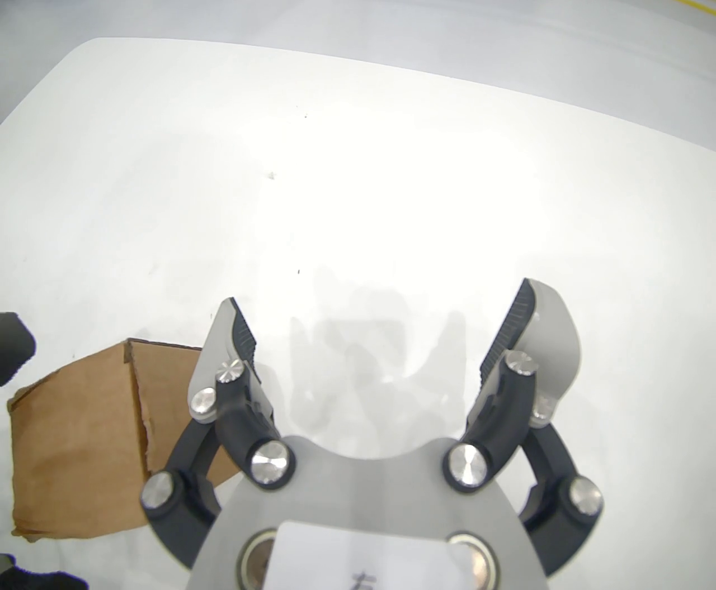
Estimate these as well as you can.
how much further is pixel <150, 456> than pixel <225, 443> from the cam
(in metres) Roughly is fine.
0.04
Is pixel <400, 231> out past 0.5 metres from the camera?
No.
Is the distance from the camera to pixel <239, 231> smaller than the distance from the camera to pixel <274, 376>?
No.
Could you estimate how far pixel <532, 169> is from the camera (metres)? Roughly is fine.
0.24
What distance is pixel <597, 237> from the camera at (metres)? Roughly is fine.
0.22
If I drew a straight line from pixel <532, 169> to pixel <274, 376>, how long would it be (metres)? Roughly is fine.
0.28
